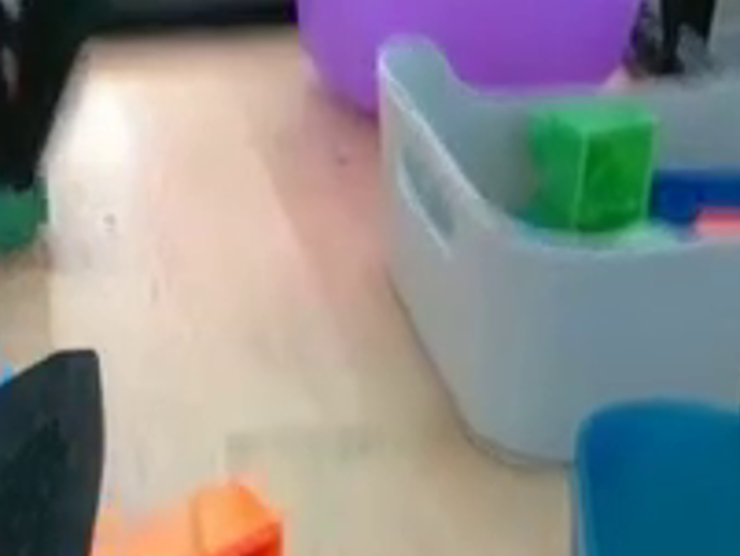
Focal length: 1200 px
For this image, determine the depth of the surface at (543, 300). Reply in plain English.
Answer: 31.1 centimetres.
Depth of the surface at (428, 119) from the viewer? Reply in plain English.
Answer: I'd estimate 41.4 centimetres.
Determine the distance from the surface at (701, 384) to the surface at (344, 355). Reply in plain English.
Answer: 11.3 centimetres or so.
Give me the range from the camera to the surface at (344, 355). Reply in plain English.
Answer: Roughly 39.2 centimetres.
